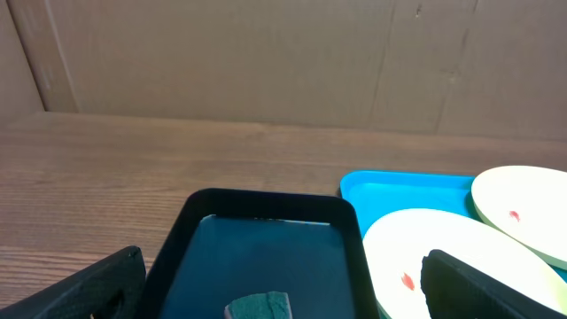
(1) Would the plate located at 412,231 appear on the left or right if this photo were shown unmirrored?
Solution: right
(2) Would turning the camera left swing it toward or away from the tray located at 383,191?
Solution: away from
